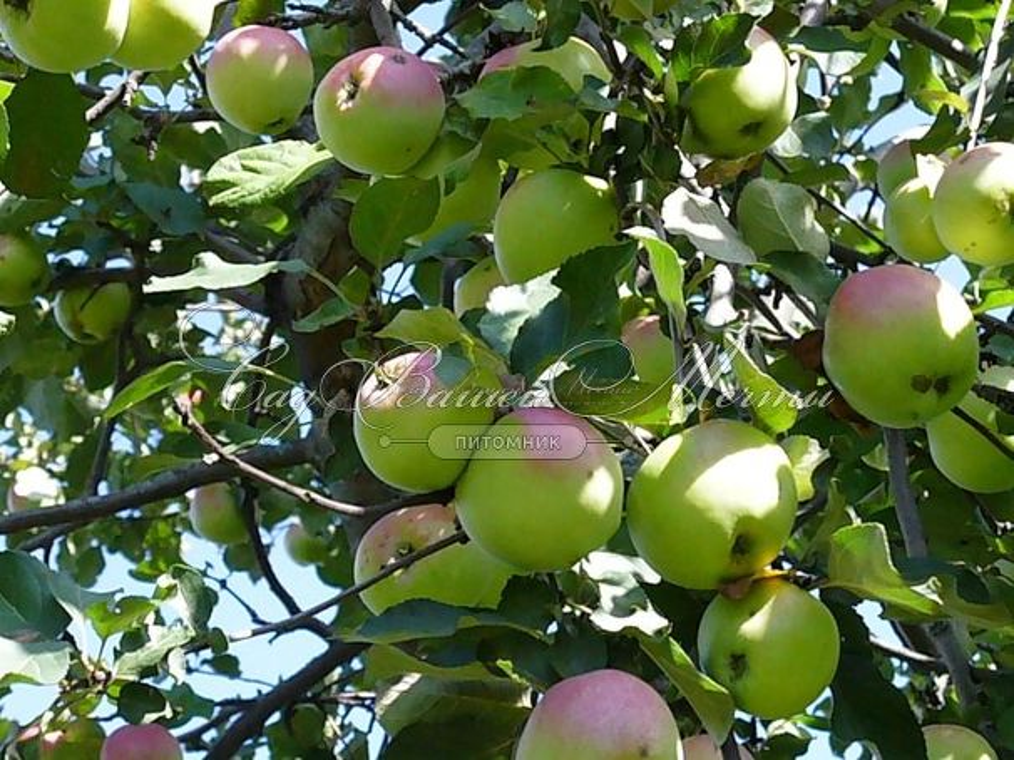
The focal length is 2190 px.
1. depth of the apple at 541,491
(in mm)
Looks like 938 mm.
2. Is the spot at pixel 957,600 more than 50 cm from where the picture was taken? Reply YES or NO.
YES.
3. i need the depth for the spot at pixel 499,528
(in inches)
Maybe 37.1 in.
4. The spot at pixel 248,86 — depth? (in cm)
About 124.9 cm.
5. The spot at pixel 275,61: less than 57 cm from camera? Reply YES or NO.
NO.
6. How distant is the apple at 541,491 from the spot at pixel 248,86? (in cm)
roughly 41.2 cm
